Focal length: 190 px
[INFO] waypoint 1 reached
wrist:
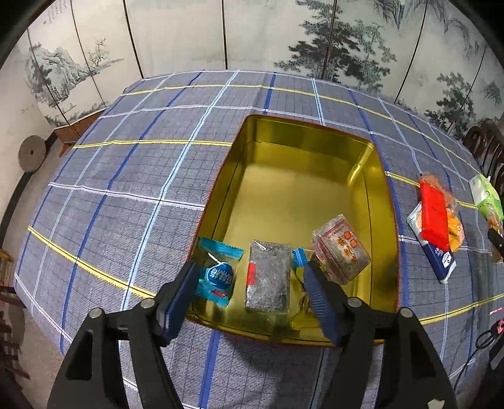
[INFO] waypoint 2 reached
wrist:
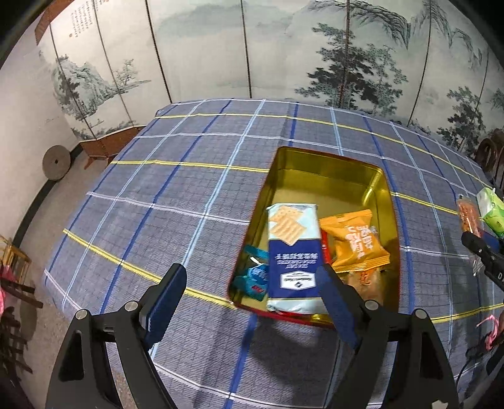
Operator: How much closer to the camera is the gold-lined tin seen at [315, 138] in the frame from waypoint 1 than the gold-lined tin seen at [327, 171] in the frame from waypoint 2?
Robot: 6.3 cm
